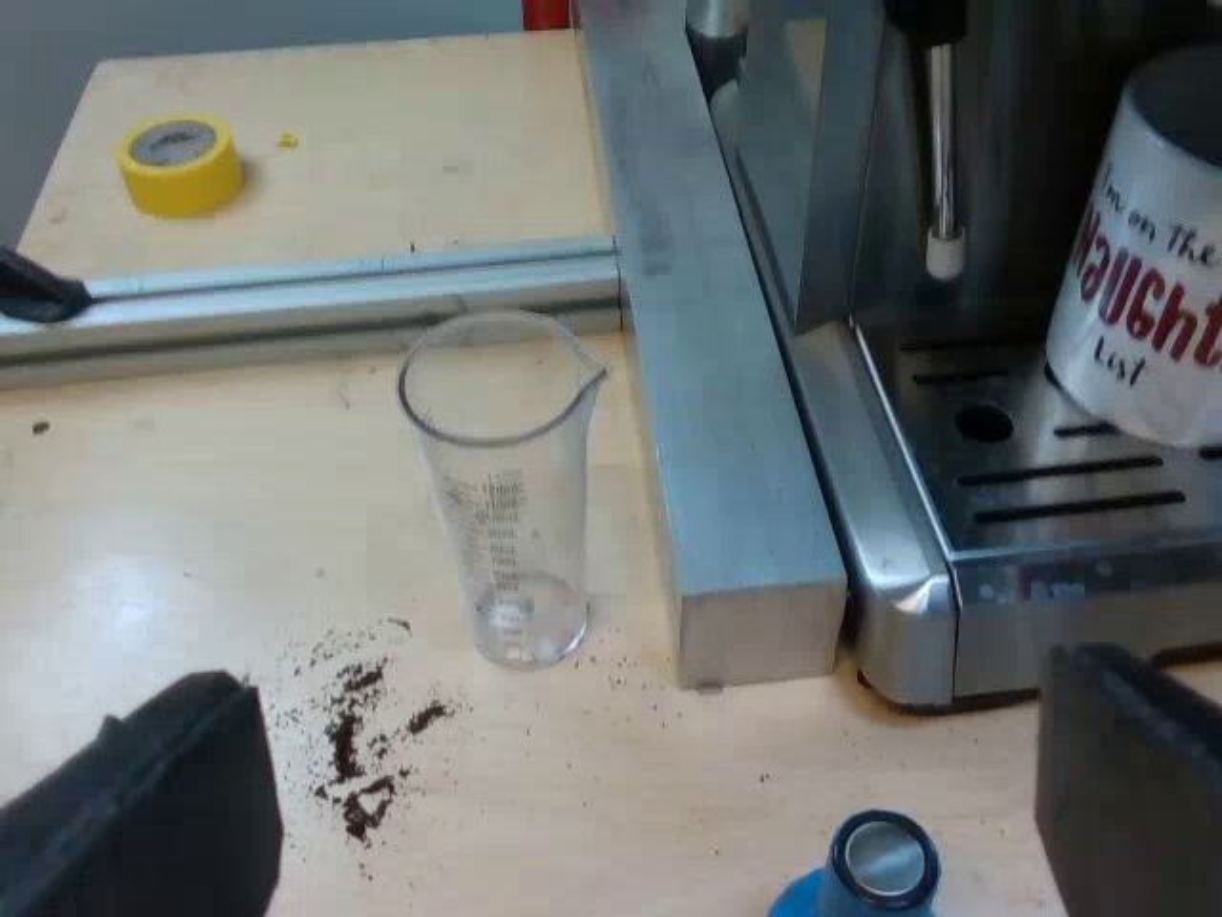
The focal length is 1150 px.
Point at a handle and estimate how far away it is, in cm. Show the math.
Pixel: (44, 297)
Edges: (25, 320), (47, 271)
Span in the image = √((47 − 25)² + (320 − 271)²) = 54 px
True span ≈ 2.2 cm
Depth = focal length × true span / span in the image = 1150 × 2.2 / 54 = 46.9 cm
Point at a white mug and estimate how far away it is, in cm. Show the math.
Pixel: (1135, 335)
Edges: (1134, 73), (1134, 434)
Span in the image = 434 − 73 = 361 px
True span ≈ 11.0 cm
Depth = focal length × true span / span in the image = 1150 × 11.0 / 361 = 35.0 cm
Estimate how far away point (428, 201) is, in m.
0.571
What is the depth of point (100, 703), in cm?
38.4
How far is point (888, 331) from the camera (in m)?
0.412
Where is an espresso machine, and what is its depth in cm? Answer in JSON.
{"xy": [913, 144], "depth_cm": 37.1}
